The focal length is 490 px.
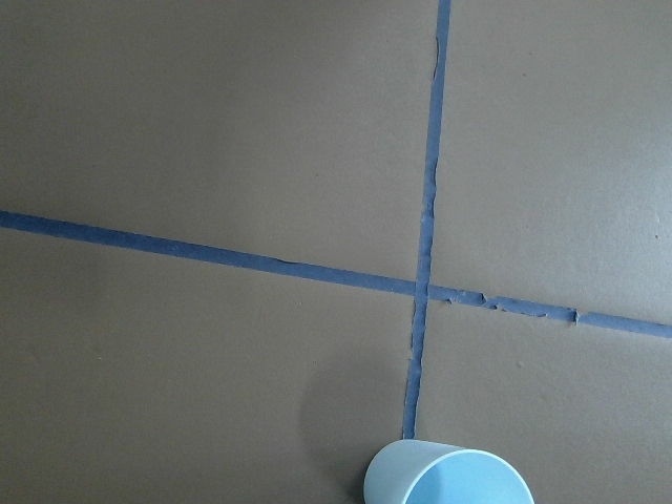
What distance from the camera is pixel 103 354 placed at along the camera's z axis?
284 mm

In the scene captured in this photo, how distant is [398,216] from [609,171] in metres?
0.191

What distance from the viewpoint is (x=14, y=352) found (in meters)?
0.272

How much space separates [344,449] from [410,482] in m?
0.079

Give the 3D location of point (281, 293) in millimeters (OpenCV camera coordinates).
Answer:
(-35, 25, 315)

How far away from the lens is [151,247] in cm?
30.0

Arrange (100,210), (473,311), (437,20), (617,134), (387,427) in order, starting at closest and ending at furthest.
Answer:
1. (100,210)
2. (387,427)
3. (473,311)
4. (437,20)
5. (617,134)

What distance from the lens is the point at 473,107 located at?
0.374 meters

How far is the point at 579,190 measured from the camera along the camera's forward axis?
38.6 cm

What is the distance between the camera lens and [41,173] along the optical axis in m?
0.290

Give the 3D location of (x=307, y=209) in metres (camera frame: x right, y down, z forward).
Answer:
(-0.020, -0.031, 0.328)

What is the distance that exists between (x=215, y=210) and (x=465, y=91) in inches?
8.28

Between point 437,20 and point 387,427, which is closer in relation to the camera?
point 387,427

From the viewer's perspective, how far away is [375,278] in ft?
1.091

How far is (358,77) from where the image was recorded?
0.354 metres

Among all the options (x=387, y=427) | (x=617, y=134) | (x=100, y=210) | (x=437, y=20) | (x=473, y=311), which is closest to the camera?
(x=100, y=210)

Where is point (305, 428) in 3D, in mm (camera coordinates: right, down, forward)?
(-20, 109, 305)

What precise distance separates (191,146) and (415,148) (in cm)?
15.6

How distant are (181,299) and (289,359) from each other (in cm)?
7.7

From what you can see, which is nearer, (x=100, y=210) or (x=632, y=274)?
(x=100, y=210)

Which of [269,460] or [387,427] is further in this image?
[387,427]

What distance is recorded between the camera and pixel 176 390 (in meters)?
0.291

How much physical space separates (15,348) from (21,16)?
0.668 ft
